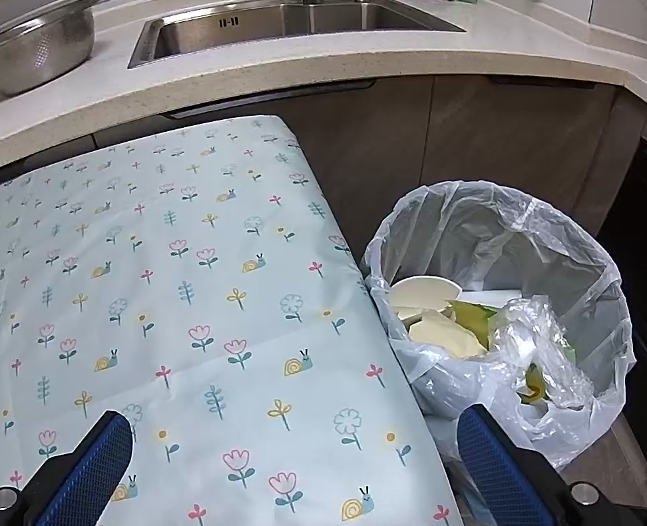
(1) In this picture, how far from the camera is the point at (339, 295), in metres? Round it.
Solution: 0.29 metres.
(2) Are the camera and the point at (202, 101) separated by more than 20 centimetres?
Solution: Yes.
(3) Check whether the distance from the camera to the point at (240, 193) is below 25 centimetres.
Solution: No.
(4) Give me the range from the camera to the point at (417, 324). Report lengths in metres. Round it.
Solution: 0.29 metres.
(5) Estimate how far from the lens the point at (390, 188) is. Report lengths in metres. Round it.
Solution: 0.71 metres.
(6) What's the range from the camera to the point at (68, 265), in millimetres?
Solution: 324 millimetres.
